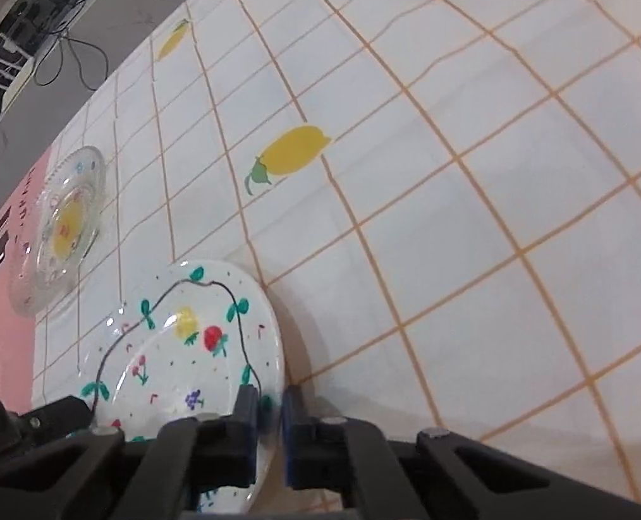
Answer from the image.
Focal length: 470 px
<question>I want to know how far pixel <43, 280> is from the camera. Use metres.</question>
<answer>Around 0.343 m.</answer>
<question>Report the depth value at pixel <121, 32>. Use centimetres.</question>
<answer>121.9 cm, roughly.</answer>
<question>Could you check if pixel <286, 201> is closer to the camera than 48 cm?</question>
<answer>Yep.</answer>
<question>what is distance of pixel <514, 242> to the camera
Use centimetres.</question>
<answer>It's about 15.4 cm away.</answer>
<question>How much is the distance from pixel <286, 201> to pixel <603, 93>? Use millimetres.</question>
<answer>Somewhere around 148 mm.</answer>
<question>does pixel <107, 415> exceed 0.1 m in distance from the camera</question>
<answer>Yep.</answer>
